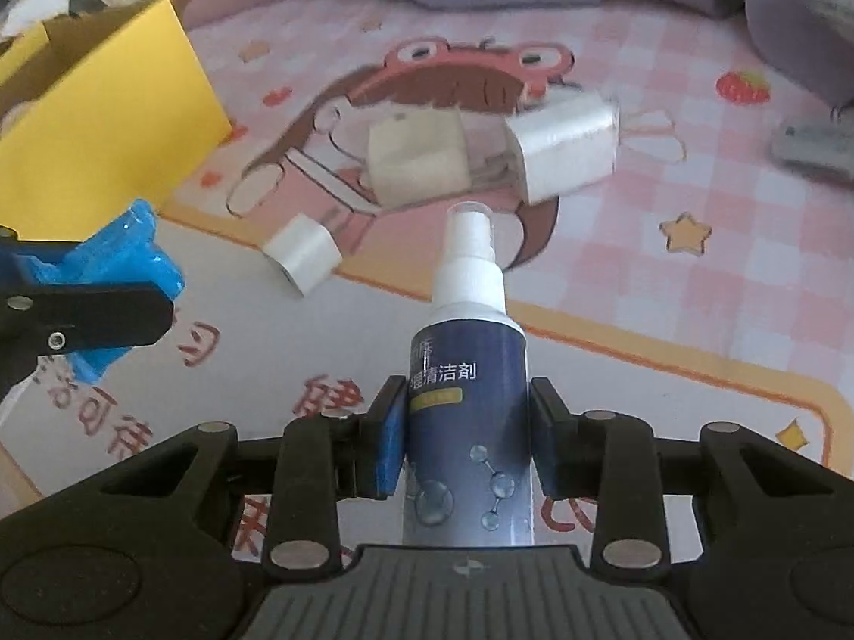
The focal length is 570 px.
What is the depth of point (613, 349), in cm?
22.8
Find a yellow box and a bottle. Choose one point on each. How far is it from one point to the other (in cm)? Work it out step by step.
Yellow box: at (124, 116), depth ≈ 29.9 cm
Bottle: at (469, 409), depth ≈ 12.2 cm
Difference across the image ≈ 24.5 cm
Depth difference = 29.9 - 12.2 = 17.7 cm
Distance = sqrt(difference across the image^2 + depth difference^2) = sqrt(24.5^2 + 17.7^2) = 30.2 cm
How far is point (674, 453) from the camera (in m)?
0.084
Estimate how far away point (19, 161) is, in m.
0.239
